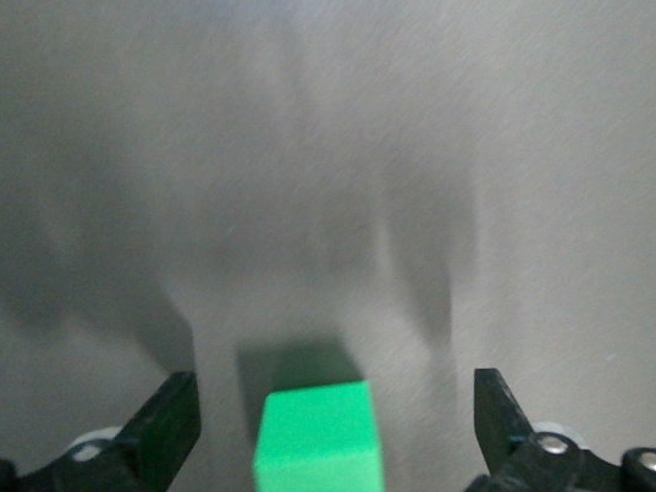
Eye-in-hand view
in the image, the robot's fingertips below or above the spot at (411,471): above
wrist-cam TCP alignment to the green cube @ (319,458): left: 0.3 centimetres, then down: 0.2 centimetres
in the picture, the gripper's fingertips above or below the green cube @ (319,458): above
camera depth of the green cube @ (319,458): 13.3 centimetres
